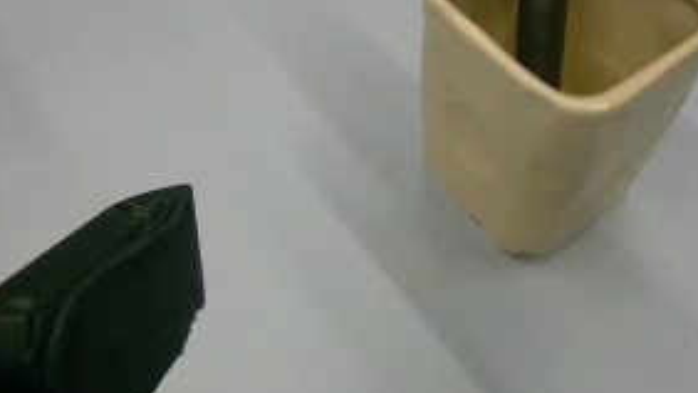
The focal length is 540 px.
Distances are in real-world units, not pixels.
Between the spot at (449,347) and the spot at (355,134), the distance is 119 mm.
As the crow flies, the spot at (664,352) to the spot at (70,119) is 316 mm.
The camera sees the spot at (70,119) at a depth of 310 mm.
Measured from the camera, the spot at (241,119) is 297 mm away.
The depth of the spot at (664,352) is 209 mm.
The depth of the spot at (313,25) is 329 mm.
Looking through the camera, the spot at (530,16) is about 192 mm away.
